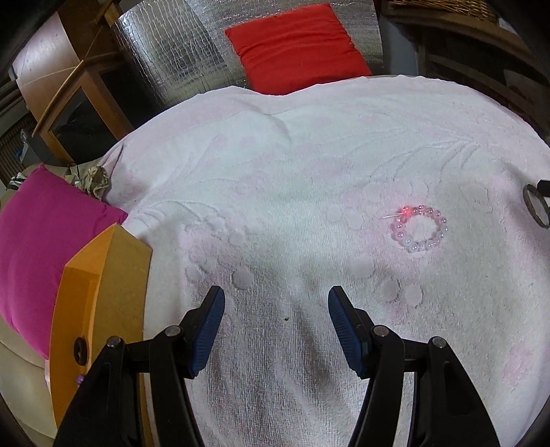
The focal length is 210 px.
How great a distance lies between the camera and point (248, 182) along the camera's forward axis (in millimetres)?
246

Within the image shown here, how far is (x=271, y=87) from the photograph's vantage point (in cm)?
51.1

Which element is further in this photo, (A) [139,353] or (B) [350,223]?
(B) [350,223]

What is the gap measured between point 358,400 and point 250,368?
8.0 centimetres

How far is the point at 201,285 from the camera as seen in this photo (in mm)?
182

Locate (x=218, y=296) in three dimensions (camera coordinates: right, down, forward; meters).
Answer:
(-0.030, 0.032, 0.107)

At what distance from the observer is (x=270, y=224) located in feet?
0.649

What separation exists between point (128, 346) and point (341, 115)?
0.358m

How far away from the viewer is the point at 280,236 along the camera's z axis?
187mm

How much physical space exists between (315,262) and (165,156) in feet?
1.277

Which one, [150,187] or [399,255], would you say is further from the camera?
[150,187]

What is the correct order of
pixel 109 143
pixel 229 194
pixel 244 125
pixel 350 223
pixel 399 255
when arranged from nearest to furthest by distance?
pixel 399 255, pixel 350 223, pixel 229 194, pixel 244 125, pixel 109 143

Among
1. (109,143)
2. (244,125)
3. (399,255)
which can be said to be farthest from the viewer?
(109,143)

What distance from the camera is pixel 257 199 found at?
0.221 m

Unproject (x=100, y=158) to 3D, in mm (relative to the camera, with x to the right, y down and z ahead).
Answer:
(-593, -265, 500)

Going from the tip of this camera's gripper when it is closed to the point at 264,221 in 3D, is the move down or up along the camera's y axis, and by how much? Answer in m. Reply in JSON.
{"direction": "up", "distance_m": 0.048}

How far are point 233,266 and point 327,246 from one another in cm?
8.4

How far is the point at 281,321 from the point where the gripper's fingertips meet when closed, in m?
0.034

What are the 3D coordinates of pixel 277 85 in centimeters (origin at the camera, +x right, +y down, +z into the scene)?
(0.7, -44.2, 50.4)

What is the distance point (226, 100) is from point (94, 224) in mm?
368

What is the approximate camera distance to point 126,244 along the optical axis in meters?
0.190

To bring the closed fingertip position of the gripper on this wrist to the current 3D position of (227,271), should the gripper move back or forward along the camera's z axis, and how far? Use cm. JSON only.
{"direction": "forward", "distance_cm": 5.3}

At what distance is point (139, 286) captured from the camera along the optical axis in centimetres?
19.1

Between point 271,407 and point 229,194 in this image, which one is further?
point 229,194

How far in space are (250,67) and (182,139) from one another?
14.85 inches

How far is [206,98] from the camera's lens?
0.406 meters

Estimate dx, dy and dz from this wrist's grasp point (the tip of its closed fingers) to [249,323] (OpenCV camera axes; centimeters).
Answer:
(-1.9, 3.3, 2.3)
